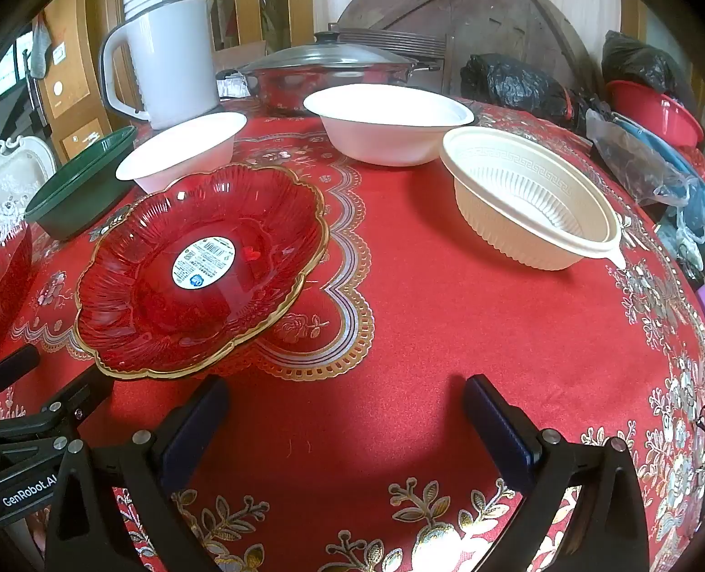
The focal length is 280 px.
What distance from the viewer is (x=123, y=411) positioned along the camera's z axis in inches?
3.72

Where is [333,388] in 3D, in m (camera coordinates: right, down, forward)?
(-0.008, 0.043, 0.111)

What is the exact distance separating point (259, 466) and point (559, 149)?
1.760 ft

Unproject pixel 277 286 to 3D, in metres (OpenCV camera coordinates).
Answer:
(-0.034, 0.000, 0.124)

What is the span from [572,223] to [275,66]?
0.482 m

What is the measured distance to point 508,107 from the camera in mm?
517

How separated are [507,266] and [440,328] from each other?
0.223 ft

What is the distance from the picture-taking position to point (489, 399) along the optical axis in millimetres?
85

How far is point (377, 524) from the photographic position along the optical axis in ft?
0.246

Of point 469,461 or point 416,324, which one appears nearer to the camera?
point 469,461

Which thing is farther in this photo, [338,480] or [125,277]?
[125,277]

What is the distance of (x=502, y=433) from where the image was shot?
0.072 meters

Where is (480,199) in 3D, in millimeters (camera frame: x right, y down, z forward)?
(66, -45, 129)

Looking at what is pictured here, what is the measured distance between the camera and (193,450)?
0.224 feet

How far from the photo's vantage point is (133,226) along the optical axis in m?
0.151

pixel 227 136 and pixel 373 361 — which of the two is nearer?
pixel 373 361

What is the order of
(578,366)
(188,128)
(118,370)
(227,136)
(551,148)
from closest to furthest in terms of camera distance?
(118,370) < (578,366) < (227,136) < (188,128) < (551,148)

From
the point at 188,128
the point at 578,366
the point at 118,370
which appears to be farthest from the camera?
the point at 188,128

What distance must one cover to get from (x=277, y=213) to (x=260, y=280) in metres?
0.047

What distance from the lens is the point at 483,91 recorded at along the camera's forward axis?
0.528 meters

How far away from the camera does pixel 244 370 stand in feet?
0.375

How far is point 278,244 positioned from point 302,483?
0.123 m

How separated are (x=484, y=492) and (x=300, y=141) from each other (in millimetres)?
315
